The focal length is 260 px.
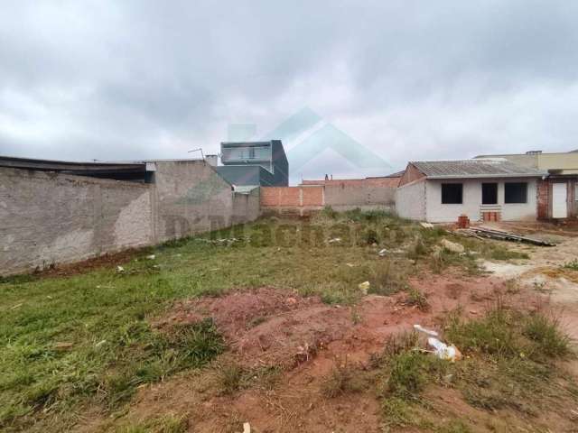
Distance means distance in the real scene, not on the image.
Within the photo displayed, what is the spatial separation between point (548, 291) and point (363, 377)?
374cm

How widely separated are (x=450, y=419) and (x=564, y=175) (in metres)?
16.7

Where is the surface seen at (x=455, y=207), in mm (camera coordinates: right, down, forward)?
(7739, -440, 11914)

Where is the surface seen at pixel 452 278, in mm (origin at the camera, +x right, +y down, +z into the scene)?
(2922, 1109, 4598)

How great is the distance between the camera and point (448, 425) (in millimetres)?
1499

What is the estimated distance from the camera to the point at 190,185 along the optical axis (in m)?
9.57

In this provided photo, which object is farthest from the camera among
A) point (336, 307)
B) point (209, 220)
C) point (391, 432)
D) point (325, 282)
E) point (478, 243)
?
point (209, 220)

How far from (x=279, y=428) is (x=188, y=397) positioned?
682 millimetres

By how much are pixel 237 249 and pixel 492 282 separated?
232 inches

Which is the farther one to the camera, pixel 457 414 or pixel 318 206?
pixel 318 206

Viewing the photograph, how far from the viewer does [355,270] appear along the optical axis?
4.89 metres

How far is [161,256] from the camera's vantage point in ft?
22.0

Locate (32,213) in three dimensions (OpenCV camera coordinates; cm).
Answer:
(-496, -6, 497)

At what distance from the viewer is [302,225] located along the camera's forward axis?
43.1 ft

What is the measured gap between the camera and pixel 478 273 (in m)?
4.86

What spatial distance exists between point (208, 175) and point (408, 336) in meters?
9.98

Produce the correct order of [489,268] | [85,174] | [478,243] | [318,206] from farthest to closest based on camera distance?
[318,206] → [478,243] → [85,174] → [489,268]

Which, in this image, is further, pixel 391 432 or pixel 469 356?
pixel 469 356

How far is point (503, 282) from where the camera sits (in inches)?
166

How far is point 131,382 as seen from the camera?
1.91m

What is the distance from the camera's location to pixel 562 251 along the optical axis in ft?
21.3

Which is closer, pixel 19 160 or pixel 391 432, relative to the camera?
pixel 391 432

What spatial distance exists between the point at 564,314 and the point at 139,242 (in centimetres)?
879
